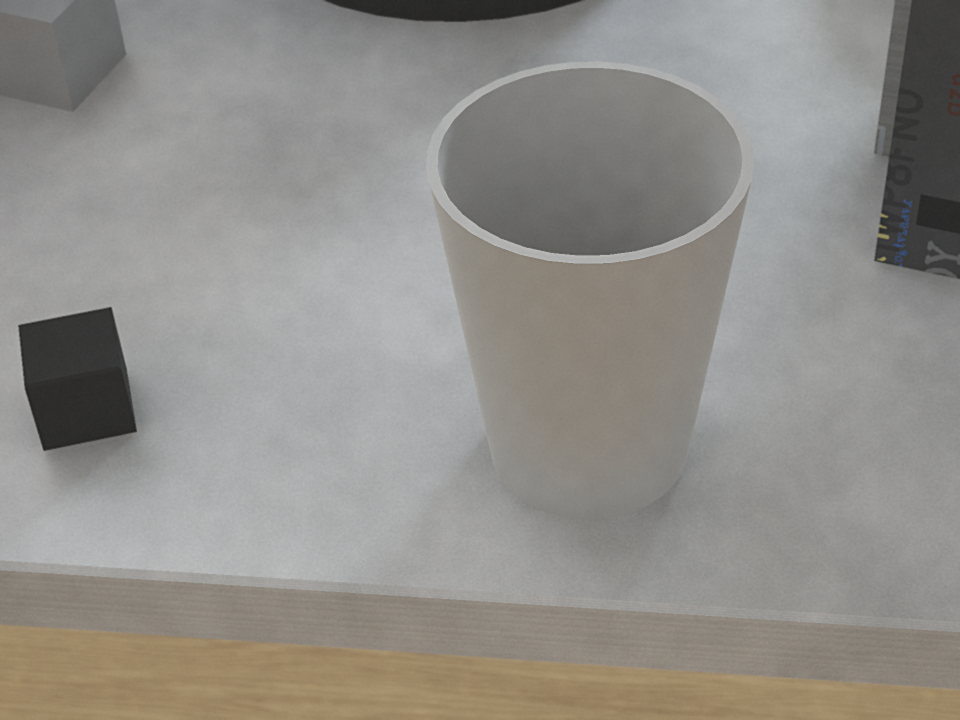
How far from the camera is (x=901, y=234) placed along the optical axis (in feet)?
1.94

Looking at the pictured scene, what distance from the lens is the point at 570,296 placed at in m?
0.45

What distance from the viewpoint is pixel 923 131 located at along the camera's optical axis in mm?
563

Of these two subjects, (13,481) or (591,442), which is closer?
(591,442)

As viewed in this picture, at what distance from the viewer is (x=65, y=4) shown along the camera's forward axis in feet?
2.18

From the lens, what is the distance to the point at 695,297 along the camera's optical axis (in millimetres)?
469

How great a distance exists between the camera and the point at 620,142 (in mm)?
516

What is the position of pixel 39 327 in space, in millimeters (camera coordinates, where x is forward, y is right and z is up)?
(556, -134, 10)

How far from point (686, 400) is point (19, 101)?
315 mm

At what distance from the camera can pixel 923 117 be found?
1.836 ft

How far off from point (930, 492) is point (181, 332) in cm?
24.1

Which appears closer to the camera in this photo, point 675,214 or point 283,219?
point 675,214

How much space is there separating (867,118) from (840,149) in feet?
0.07

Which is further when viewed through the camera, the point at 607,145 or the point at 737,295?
the point at 737,295

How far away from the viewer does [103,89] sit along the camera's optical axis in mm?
693

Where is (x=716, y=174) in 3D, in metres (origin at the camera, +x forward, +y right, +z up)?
(0.495, 0.064, 0.050)

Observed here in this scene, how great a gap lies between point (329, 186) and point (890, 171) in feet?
0.64
